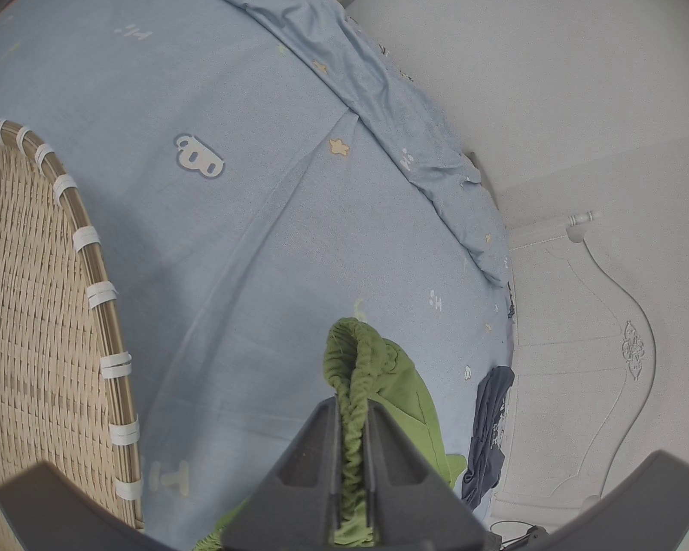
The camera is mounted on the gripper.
From the viewpoint of this photo, the spot at pixel <443, 220> is 50.4 cm away.
The estimated depth of the spot at pixel <527, 293> from the camera is 88.6 cm.
Of the spot at pixel <372, 229> and the spot at pixel <419, 210>, the one sitting further away is the spot at pixel <419, 210>.
